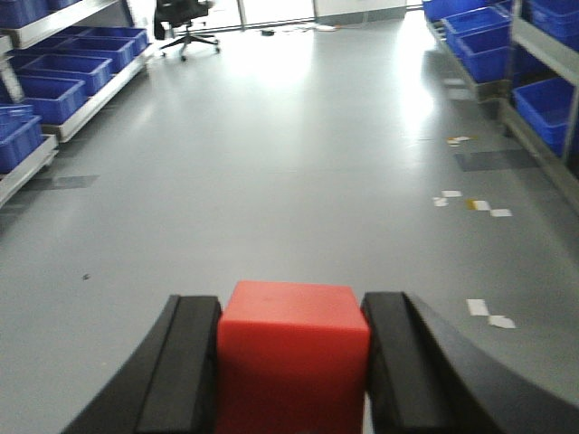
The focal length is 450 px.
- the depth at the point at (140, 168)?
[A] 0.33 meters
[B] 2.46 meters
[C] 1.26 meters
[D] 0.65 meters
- [B]
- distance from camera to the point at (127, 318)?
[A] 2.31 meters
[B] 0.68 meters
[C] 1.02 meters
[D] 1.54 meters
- [D]
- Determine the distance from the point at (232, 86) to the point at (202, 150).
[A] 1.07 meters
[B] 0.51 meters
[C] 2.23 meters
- [A]
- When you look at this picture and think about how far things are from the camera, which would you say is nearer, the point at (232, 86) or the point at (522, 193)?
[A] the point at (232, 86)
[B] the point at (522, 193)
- [B]
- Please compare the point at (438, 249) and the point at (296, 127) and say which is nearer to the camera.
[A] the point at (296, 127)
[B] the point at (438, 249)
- [B]
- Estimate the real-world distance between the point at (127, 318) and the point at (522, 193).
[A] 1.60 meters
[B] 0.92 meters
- [A]
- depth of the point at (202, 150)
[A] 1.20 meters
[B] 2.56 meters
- [B]
